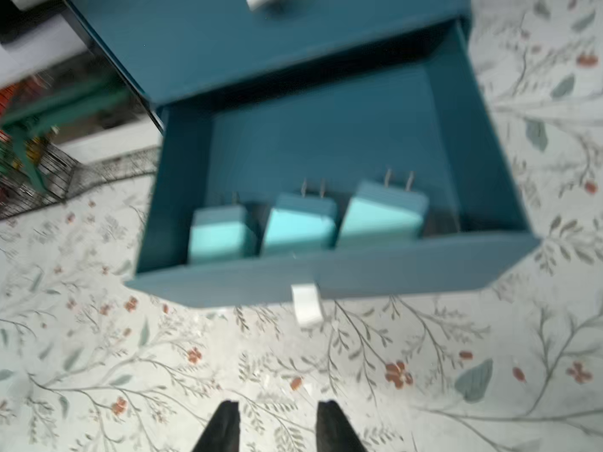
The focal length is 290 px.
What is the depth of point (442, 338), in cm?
21.9
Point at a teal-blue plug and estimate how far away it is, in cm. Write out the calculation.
Pixel: (385, 214)
Opposite edges: (346, 210), (428, 206)
Apparent span = sqrt((428 - 346)^2 + (210 - 206)^2) = 82 px
Real span: about 4.3 cm
Depth = focal length * real span / apparent span = 290 * 4.3 / 82 = 15.2 cm
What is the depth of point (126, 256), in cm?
35.7
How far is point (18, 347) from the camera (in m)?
0.354
